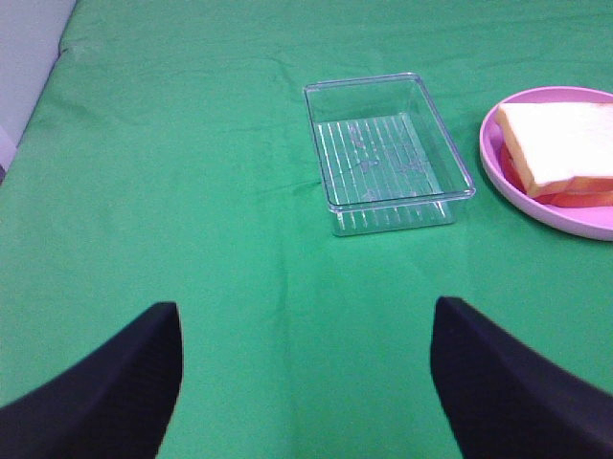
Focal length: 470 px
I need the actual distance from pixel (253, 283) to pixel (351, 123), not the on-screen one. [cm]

Somewhere around 23.9 cm.

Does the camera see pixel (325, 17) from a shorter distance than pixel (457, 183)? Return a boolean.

False

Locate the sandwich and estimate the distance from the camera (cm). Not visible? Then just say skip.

(565, 151), 45.1 cm

